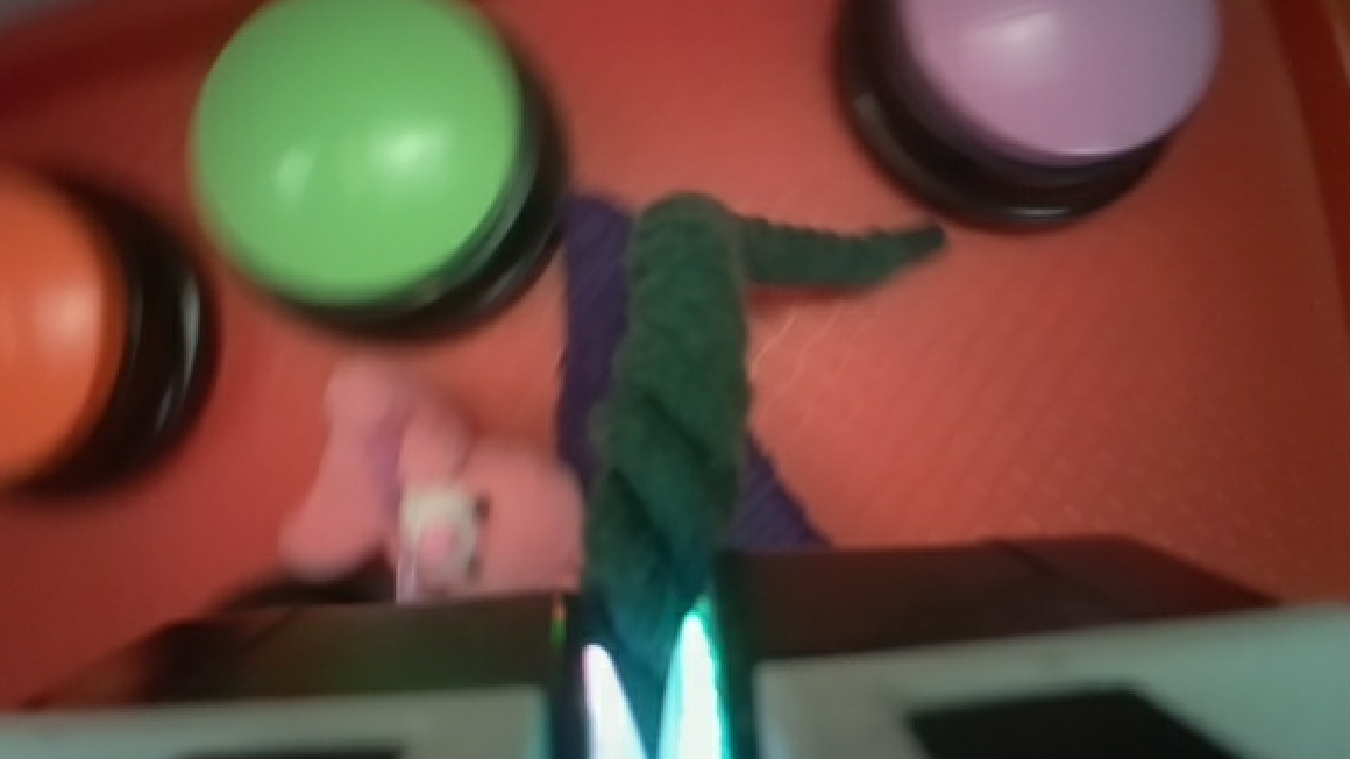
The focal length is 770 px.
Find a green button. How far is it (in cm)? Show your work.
Pixel: (359, 108)
Edges: (192, 137), (520, 137)
Size in pixels = 520 - 192 = 328 px
True size ≈ 7.1 cm
Depth = focal length × true size / size in pixels = 770 × 7.1 / 328 = 16.7 cm
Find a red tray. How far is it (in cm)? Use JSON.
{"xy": [1192, 371], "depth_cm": 19.0}
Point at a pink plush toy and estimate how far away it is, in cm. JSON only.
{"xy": [473, 515], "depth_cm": 15.1}
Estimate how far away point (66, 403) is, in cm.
16.1
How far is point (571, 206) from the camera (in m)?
0.177
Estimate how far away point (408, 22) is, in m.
0.161
